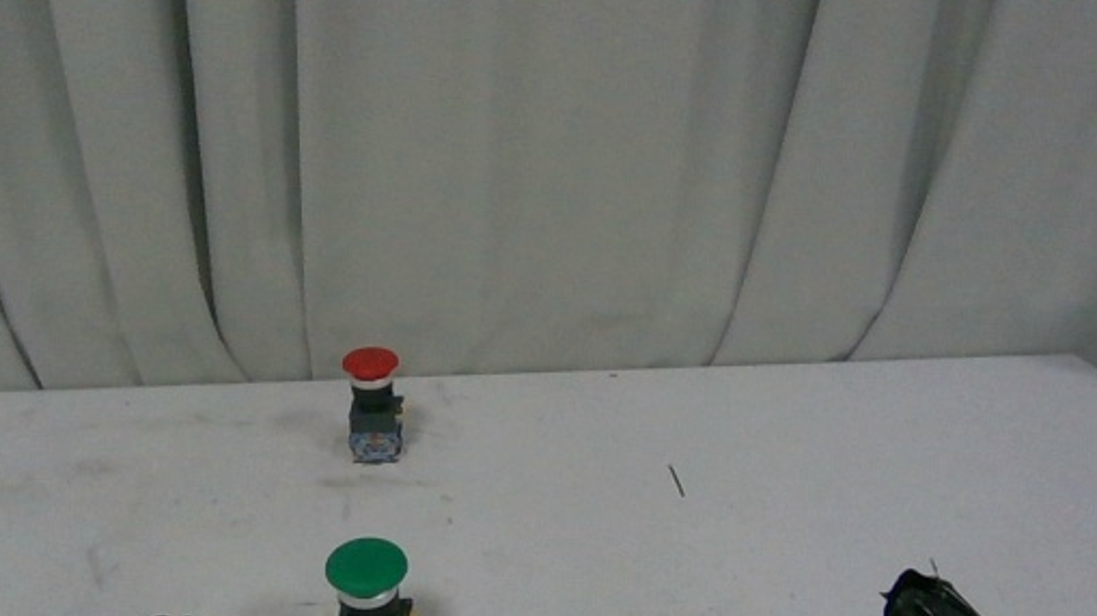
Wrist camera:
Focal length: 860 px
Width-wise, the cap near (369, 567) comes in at 33 mm.
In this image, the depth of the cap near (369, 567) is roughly 391 mm.
